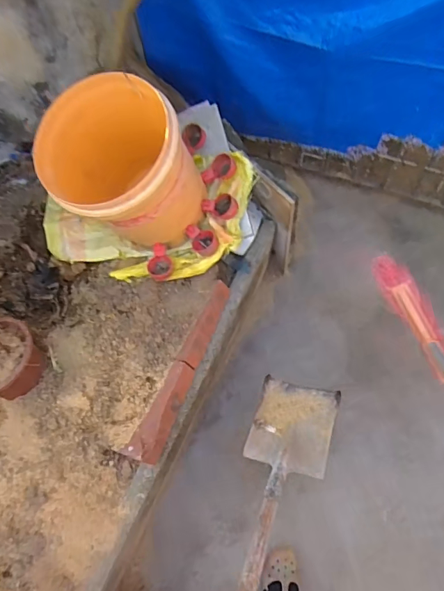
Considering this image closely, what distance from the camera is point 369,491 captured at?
1.180 m

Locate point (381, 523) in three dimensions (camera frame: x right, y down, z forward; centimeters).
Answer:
(42.2, 60.5, 115.0)

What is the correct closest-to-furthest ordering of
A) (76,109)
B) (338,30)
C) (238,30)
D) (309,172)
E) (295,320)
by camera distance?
(76,109)
(338,30)
(238,30)
(295,320)
(309,172)

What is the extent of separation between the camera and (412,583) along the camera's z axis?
109.6cm

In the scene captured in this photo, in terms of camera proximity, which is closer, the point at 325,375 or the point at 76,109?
the point at 76,109

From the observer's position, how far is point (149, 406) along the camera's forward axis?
0.997m

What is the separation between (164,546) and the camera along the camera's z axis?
3.729ft

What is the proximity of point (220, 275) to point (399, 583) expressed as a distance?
0.908 meters

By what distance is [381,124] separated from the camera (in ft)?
4.282

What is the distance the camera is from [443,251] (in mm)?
1462

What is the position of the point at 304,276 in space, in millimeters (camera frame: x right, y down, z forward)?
(280, -65, 1471)

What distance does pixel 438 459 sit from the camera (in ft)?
3.910

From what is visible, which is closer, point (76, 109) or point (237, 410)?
point (76, 109)

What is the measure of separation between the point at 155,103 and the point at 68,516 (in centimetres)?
91.1

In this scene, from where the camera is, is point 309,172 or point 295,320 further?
point 309,172

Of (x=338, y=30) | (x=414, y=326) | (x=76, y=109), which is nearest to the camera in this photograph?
(x=76, y=109)

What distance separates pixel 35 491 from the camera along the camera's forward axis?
0.938m

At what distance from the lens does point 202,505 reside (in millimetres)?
1177

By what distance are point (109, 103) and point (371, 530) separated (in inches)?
48.31

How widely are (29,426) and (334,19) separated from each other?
1235mm

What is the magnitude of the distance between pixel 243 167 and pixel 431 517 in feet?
3.457

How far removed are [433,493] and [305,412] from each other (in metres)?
0.453

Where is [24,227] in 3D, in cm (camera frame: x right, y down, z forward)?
(-56.8, -19.5, 124.7)
